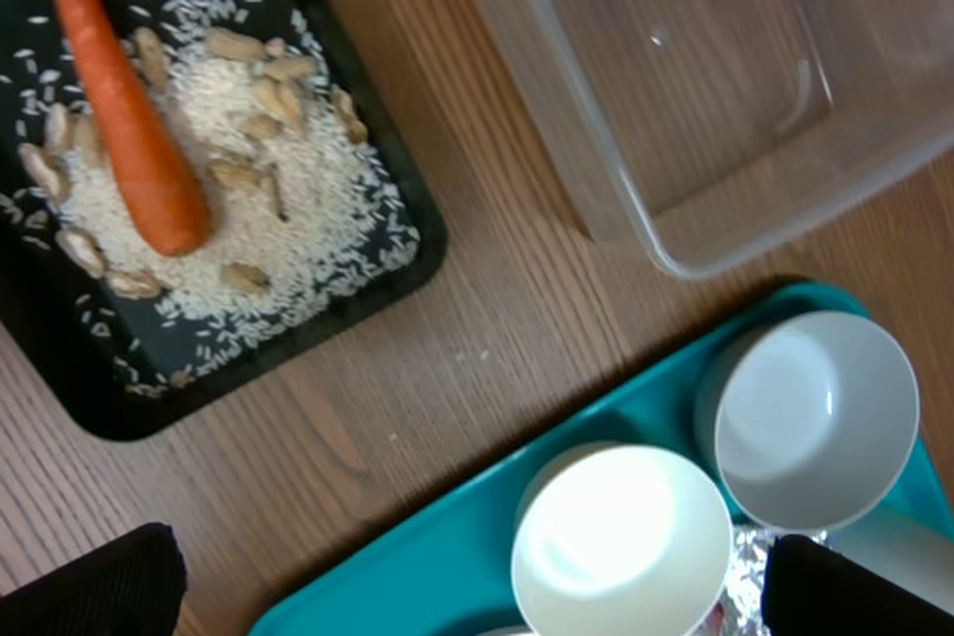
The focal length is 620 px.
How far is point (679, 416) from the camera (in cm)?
35.5
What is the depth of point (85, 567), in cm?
7.5
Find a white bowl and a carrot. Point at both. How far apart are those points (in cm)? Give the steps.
White bowl: pixel (805, 404), depth: about 36.3 cm
Carrot: pixel (157, 180), depth: about 26.3 cm
Offset across the image: about 35.1 cm
Depth offset = 36.3 - 26.3 = 10.0 cm
Straight-line distance = sqrt(offset across the image^2 + depth offset^2) = sqrt(35.1^2 + 10.0^2) = 36.5 cm
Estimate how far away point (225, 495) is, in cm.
32.4
